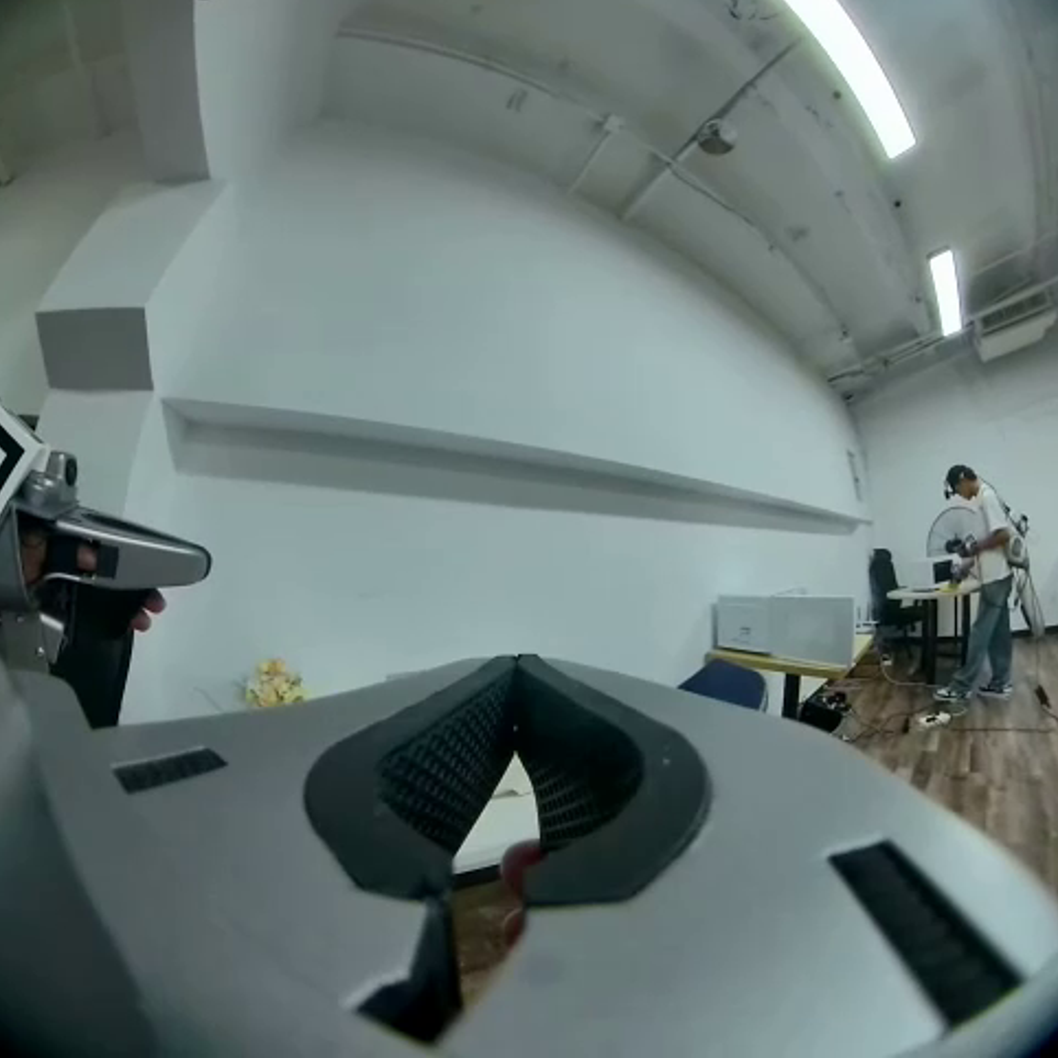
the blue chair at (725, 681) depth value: 836 millimeters
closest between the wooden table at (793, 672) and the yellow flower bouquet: the yellow flower bouquet
